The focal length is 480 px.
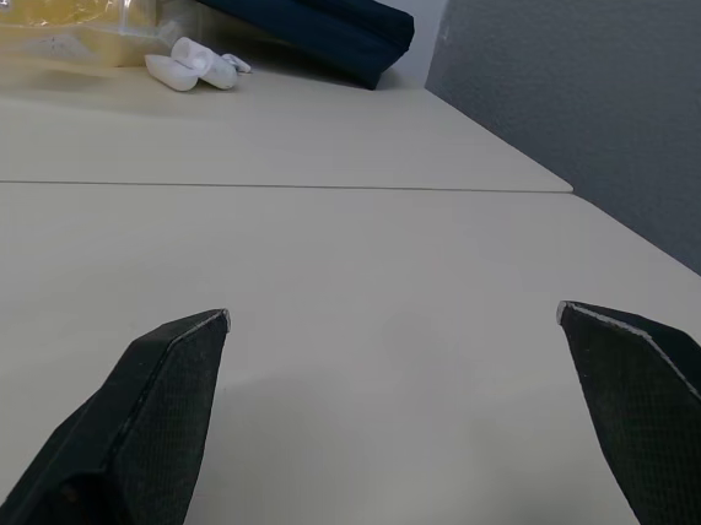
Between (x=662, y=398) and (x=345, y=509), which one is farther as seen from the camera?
(x=345, y=509)

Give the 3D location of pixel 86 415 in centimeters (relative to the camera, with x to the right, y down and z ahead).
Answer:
(-3.5, 2.0, 6.3)

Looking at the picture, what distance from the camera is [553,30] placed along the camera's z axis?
47.7cm

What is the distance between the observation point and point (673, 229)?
391mm

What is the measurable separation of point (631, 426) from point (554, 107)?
48.0 cm

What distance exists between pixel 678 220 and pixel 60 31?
46.9 cm

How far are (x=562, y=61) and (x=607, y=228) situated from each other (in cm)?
23.7

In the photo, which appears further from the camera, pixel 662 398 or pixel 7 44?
pixel 7 44

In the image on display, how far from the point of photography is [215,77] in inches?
13.97

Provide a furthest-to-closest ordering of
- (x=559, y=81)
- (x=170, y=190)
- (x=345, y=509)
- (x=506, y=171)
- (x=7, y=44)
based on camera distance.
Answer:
(x=559, y=81) > (x=506, y=171) > (x=7, y=44) > (x=170, y=190) > (x=345, y=509)

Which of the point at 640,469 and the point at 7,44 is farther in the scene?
the point at 7,44

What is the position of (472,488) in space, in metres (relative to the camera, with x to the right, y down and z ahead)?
(0.030, 0.055, 0.114)

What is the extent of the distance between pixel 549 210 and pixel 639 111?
17.1 centimetres

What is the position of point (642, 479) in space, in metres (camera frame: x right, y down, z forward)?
(0.046, 0.034, 0.073)

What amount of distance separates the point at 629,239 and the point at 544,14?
0.296 meters

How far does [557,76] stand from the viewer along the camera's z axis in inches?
18.84

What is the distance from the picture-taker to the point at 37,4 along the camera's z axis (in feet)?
0.948

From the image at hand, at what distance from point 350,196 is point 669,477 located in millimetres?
213

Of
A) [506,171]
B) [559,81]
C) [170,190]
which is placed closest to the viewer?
[170,190]

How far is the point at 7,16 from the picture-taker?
28.8 centimetres

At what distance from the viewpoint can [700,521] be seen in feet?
0.202

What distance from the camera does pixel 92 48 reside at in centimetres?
30.1

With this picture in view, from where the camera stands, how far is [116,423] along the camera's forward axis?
0.061 m
